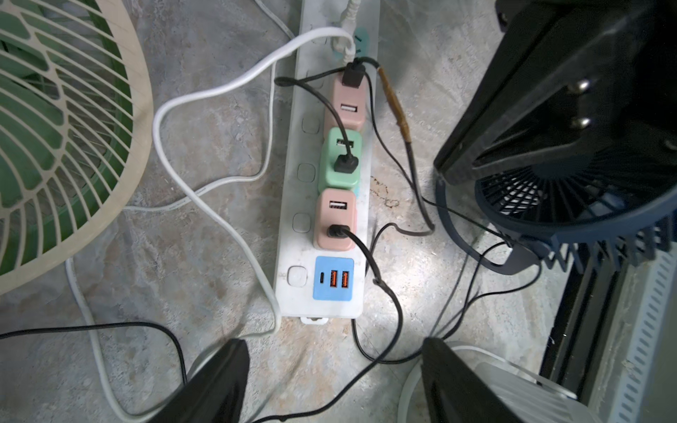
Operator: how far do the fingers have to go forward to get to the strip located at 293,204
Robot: About 0.118 metres along the axis.
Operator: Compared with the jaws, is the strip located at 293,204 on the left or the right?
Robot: Left, I think.
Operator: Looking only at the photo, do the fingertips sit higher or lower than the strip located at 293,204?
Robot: The fingertips are lower in the photo.
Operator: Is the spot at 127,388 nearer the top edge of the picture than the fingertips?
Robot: No.
